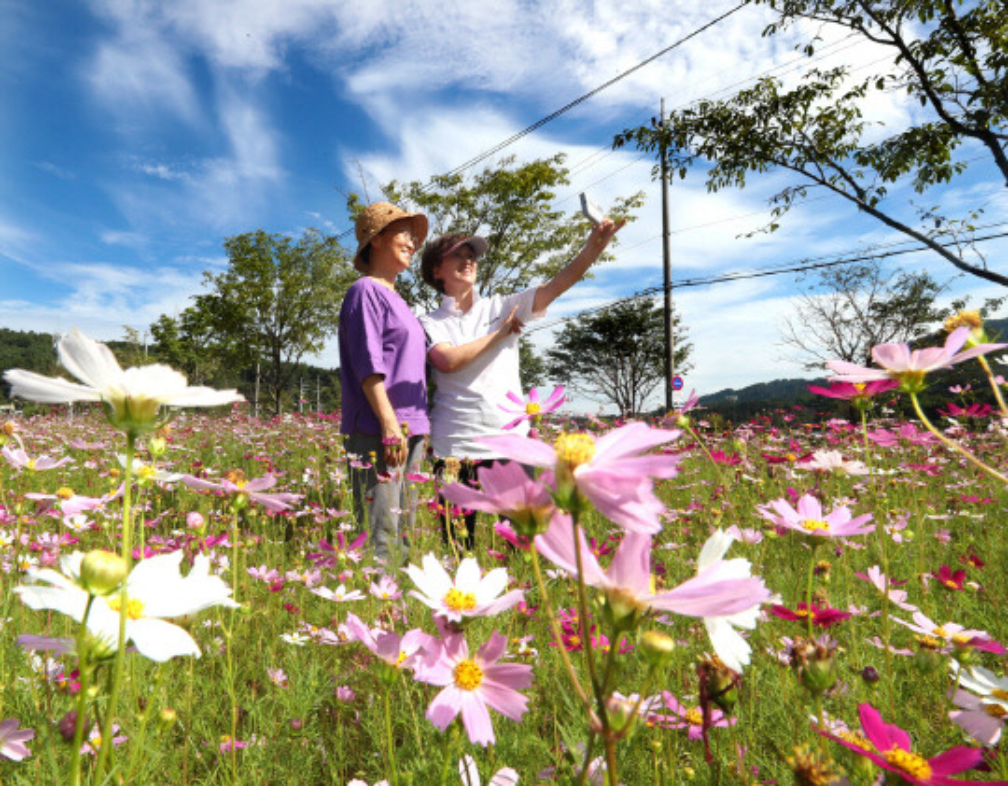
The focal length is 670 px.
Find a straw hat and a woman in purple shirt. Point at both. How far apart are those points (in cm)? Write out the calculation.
Straw hat: at (381, 221), depth ≈ 290.5 cm
Woman in purple shirt: at (381, 374), depth ≈ 268.7 cm
Gap in the image plane ≈ 66.7 cm
Depth gap = 290.5 − 268.7 = 21.8 cm
Distance = √(gap in the image plane² + depth gap²) = √(66.7² + 21.8²) = 70.2 cm
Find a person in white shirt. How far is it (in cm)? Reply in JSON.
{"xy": [480, 346], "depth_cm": 278.3}
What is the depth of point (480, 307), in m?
3.230
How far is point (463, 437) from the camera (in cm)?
288.6
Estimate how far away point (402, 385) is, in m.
2.815
